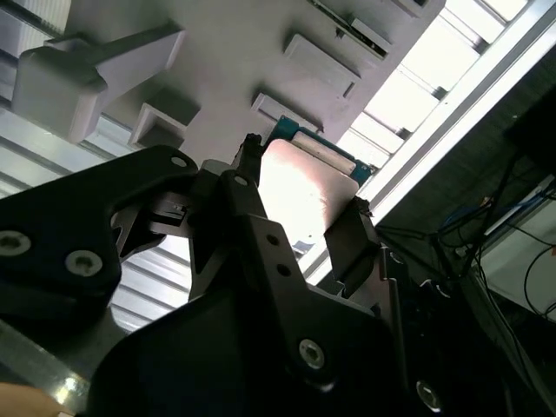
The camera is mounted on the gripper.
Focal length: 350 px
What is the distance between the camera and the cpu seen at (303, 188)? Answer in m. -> 0.144
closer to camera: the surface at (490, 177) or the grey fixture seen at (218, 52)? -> grey fixture seen at (218, 52)
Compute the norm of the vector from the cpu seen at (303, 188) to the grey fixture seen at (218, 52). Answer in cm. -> 16.0
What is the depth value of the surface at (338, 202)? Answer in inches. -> 5.8
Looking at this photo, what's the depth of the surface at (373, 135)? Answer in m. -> 0.287
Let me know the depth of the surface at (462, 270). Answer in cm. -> 103.4
